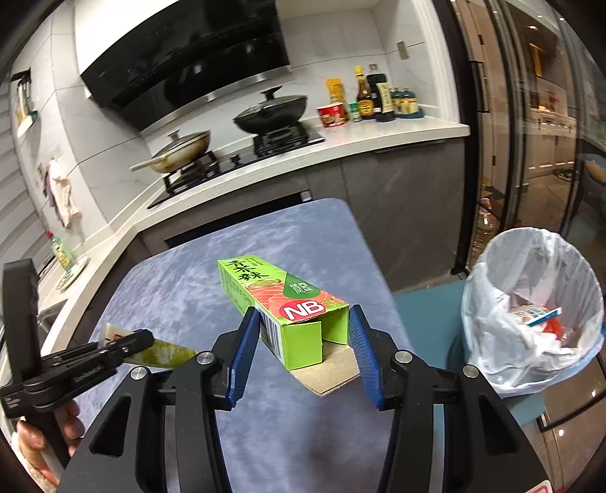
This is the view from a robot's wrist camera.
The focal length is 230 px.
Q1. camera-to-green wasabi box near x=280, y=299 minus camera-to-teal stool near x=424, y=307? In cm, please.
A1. -40.0 cm

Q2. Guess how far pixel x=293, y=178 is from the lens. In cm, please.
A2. 71.8 cm

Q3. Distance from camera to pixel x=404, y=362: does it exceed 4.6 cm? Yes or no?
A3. Yes

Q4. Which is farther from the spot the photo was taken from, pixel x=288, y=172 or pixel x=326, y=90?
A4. Pixel x=326, y=90

